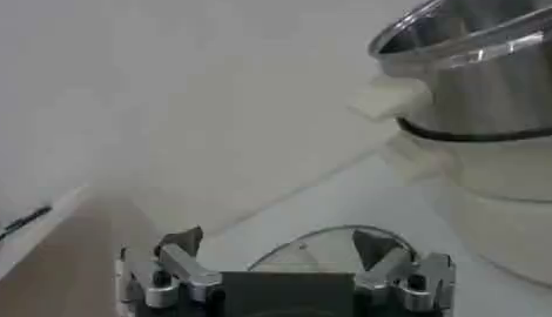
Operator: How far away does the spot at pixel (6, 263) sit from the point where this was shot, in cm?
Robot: I'd say 45.8 centimetres.
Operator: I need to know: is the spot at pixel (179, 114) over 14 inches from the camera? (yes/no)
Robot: Yes
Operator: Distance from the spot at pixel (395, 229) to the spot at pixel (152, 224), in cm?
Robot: Roughly 46.5 centimetres in a straight line.
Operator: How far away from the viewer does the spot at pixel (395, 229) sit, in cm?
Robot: The spot at pixel (395, 229) sits about 49.0 centimetres away.
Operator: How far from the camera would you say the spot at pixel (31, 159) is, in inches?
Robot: 27.3 inches, roughly.
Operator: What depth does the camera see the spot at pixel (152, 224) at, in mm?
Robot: Approximately 745 millimetres.
